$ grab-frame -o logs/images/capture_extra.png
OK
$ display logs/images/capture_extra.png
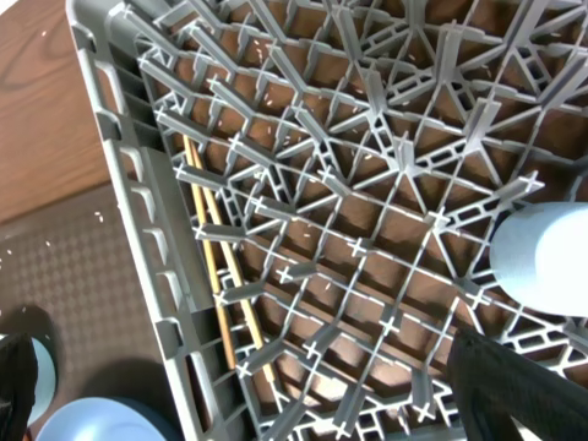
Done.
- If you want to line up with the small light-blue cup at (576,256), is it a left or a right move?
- right
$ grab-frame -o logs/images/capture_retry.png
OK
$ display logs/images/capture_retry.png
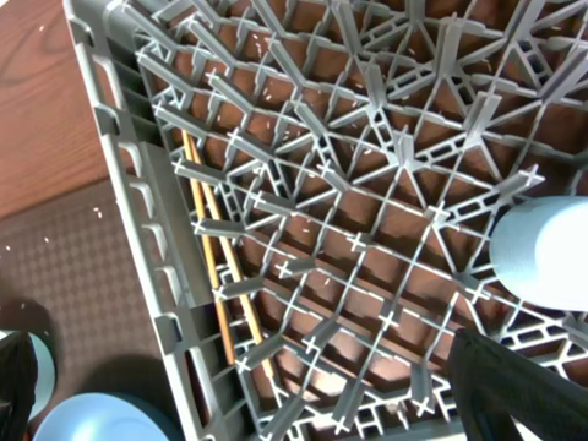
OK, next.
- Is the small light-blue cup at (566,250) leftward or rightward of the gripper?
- right
